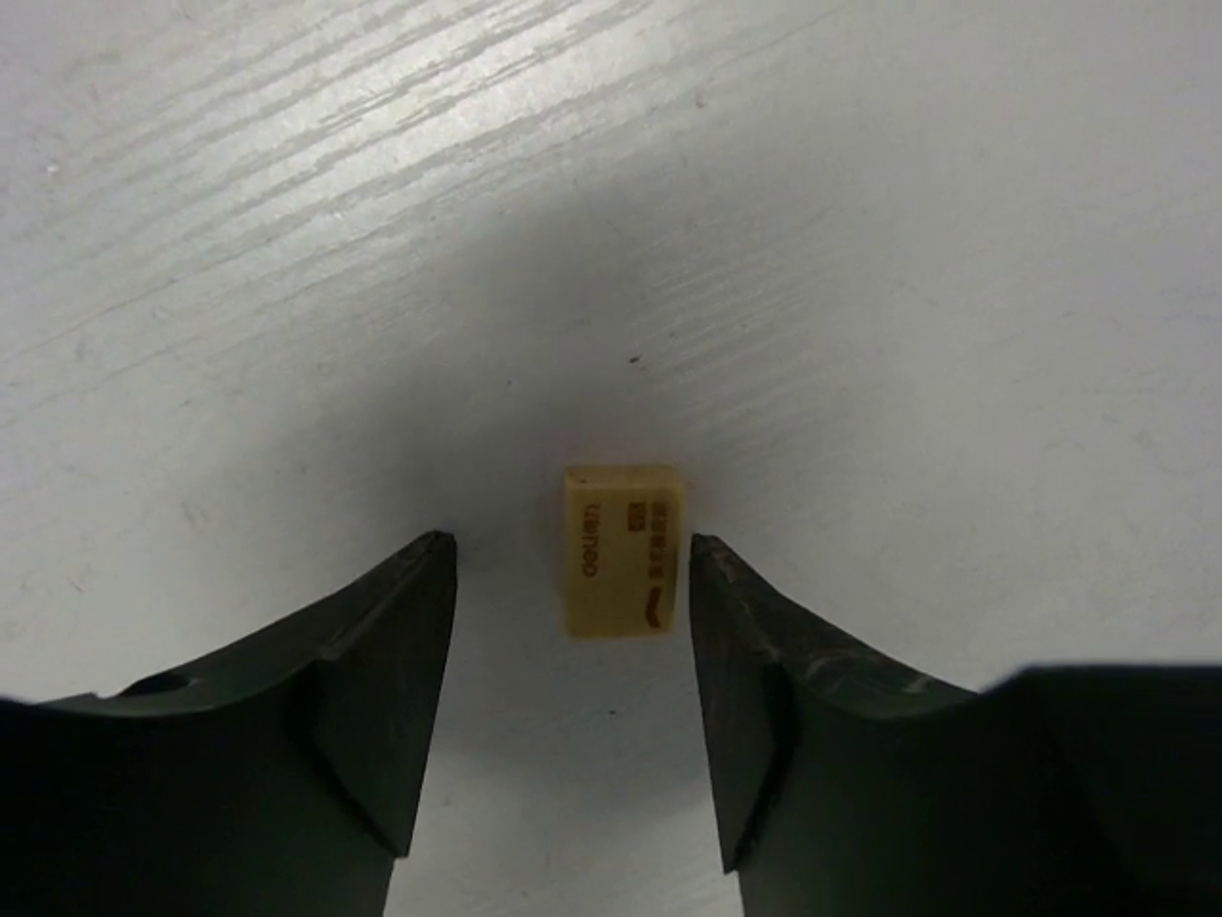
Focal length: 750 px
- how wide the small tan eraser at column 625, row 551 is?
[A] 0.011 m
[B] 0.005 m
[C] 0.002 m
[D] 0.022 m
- D
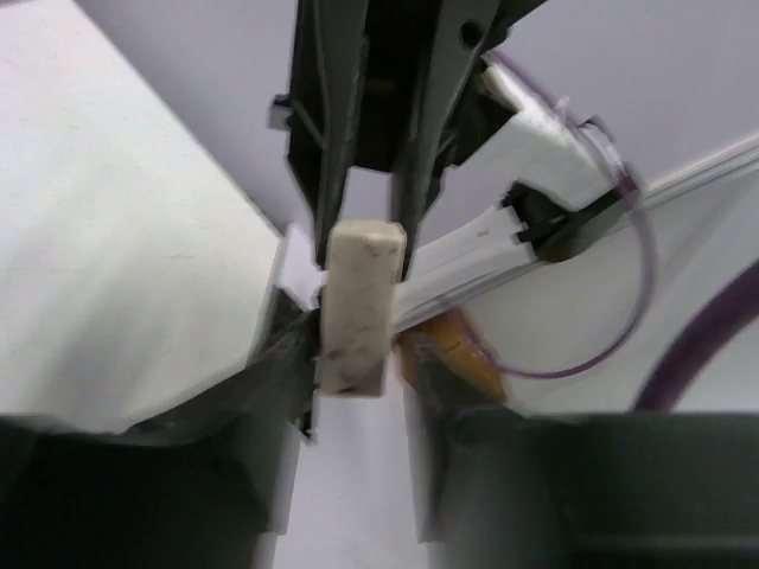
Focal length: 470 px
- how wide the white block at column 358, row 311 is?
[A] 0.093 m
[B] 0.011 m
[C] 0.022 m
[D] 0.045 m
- C
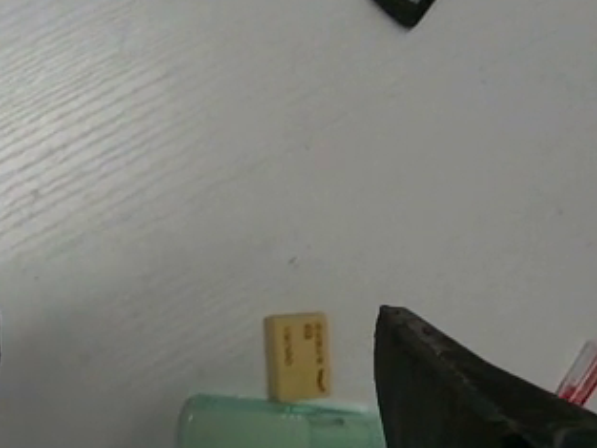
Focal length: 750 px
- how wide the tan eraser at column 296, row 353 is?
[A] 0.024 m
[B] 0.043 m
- A
